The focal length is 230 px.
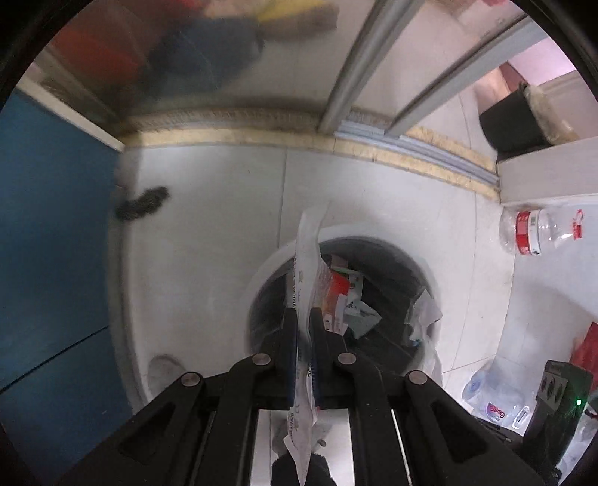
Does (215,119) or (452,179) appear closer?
(215,119)

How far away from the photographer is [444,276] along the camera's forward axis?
56.5 centimetres

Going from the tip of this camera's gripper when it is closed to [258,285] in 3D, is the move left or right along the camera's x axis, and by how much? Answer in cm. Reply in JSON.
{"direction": "left", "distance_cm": 4.4}

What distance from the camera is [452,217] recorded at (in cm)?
55.9

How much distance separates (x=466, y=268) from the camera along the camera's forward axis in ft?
1.895

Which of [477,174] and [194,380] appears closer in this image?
[194,380]

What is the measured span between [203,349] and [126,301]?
0.229 m

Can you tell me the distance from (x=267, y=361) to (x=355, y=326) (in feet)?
0.938

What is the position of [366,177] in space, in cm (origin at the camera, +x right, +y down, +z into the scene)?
(15.4, -18.0, 51.9)

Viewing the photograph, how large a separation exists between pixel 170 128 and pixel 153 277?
370 millimetres

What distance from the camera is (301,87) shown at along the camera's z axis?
0.345 m

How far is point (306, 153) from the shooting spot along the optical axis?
0.499 m

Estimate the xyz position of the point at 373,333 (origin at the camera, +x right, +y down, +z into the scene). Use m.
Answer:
(0.110, 0.126, 0.328)

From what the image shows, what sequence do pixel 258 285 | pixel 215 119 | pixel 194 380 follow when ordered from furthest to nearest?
pixel 215 119
pixel 258 285
pixel 194 380

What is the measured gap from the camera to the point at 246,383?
6.6 centimetres

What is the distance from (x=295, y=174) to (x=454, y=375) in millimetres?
848

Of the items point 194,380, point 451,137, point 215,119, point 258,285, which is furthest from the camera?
point 451,137

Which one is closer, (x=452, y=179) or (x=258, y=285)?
(x=258, y=285)

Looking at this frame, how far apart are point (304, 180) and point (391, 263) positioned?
0.308 metres

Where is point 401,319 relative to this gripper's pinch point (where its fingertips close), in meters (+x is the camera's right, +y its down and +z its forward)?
(0.140, 0.061, 0.161)

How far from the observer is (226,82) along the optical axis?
1.065ft

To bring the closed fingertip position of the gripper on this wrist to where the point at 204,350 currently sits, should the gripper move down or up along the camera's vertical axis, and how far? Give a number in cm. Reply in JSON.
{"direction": "down", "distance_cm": 20.4}

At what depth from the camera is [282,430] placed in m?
0.531

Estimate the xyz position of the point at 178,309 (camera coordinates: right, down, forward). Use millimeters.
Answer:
(-292, 135, 474)

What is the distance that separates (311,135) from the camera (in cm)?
49.3

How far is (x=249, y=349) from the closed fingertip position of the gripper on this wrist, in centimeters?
14.4

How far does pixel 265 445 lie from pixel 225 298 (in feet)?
1.672
